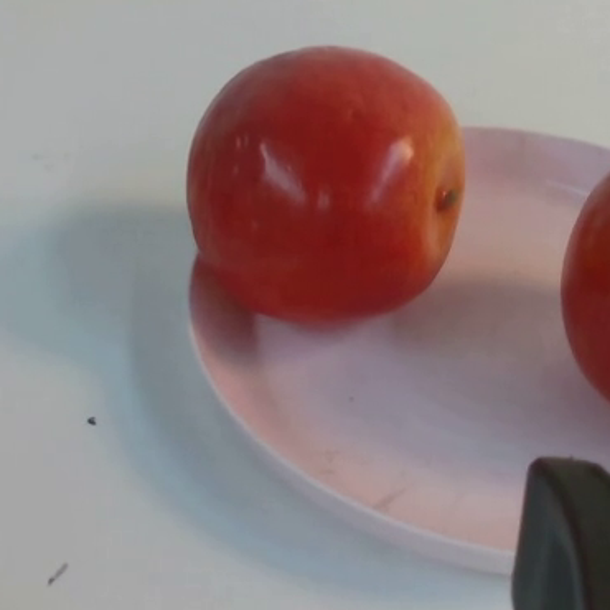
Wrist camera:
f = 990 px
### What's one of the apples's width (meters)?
0.078 metres

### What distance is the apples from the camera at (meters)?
0.250 metres

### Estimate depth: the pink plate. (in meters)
0.275 metres

